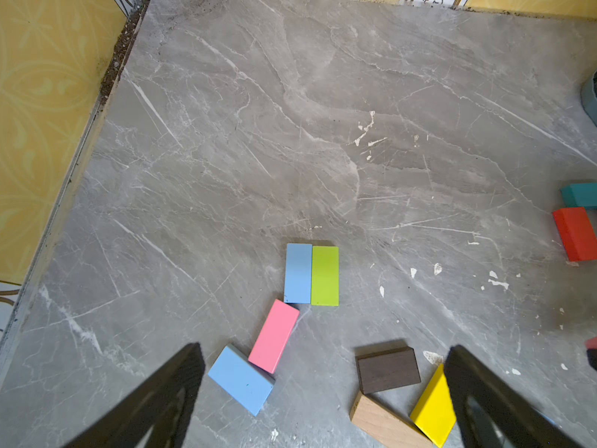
Prompt: Someone faces the lens and wants the red block at 578,233. Starting from the tan wood block at 382,425, which way should they reach, their right or left?
Response: left

Prompt: Should a stitched panorama frame go on the left or right edge to reveal more space on the side of the gripper opposite the dark brown block at 387,369?
Response: left

Prompt: Should the camera pan right to bring the red block at 578,233 to the centre of the shot?
Response: yes

Prompt: Suppose the lime-green block at 325,276 stays put and the yellow block at 434,407 is blown toward it. Would the yellow block at 434,407 drift to the right in the photo?
Response: no

Prompt: After an up-down flip of the picture, where would the sky-blue block at 298,273 sit relative to the teal block at 591,195: right or left?
Response: left

Prompt: If the aim is to nudge the tan wood block at 382,425 so it ends up further from the teal block at 591,195, should the gripper contact the tan wood block at 382,425 on its right or left side from the camera's perspective?
Response: right

